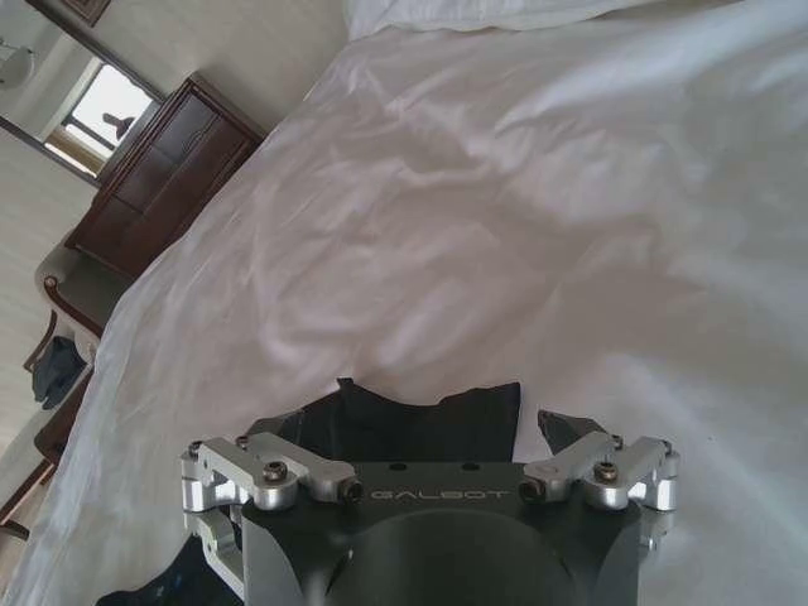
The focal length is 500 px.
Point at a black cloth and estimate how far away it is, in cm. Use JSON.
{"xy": [59, 365], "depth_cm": 293.6}
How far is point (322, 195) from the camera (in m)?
0.66
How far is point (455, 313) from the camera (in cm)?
35.2
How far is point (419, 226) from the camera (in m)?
0.45
